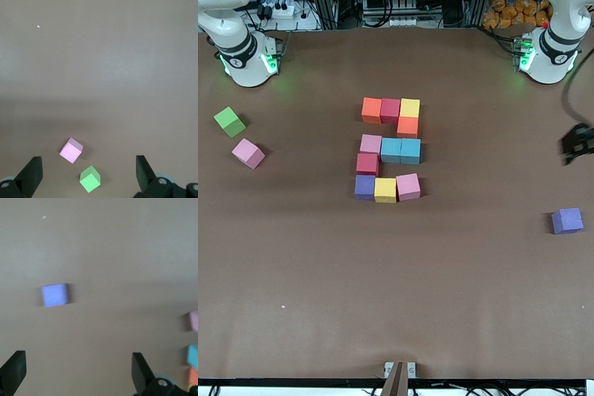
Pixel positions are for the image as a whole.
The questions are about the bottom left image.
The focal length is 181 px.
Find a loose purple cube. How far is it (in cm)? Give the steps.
Location: (55, 295)
Opposite edges: (53, 284), (56, 305)
Apparent size = √((56 - 53)² + (305 - 284)²) = 21 px
Real size ≈ 6.3 cm
Depth = focal length × real size / apparent size = 181 × 6.3 / 21 = 54.3 cm
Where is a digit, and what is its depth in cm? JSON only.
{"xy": [149, 383], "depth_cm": 11.0}
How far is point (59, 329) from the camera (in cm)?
61.0
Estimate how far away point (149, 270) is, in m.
0.578
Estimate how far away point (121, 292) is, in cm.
58.9
